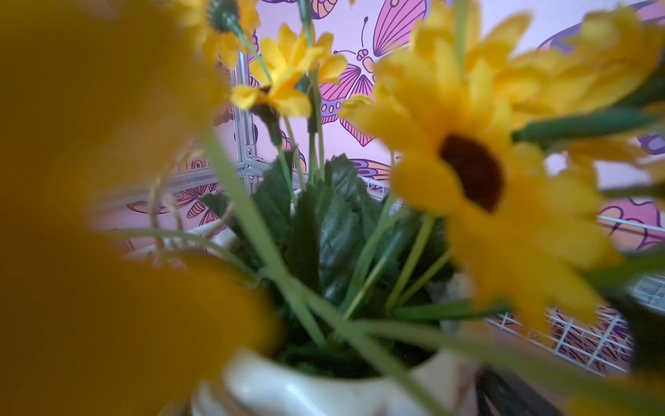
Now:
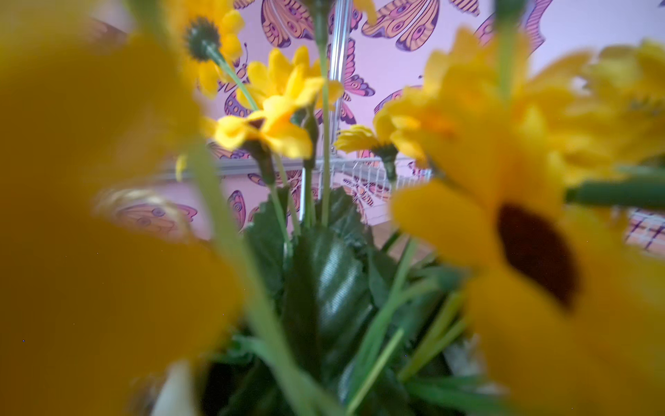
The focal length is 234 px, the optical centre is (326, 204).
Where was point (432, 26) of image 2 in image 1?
out of view
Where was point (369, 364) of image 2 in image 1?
moved
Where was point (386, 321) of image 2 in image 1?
moved
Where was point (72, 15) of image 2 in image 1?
out of view
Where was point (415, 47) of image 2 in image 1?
[325, 13]
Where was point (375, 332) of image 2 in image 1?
moved
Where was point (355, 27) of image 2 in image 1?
out of view
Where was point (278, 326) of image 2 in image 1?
moved
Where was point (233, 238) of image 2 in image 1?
moved
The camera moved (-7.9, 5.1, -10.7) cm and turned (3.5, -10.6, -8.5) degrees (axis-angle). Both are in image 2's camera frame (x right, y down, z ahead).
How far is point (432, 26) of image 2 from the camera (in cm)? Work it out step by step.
In image 1: out of view, so can't triangulate
Depth ≈ 46.8 cm
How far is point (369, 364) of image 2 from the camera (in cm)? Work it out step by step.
In image 1: it moved, so can't triangulate
Depth ≈ 6.7 cm
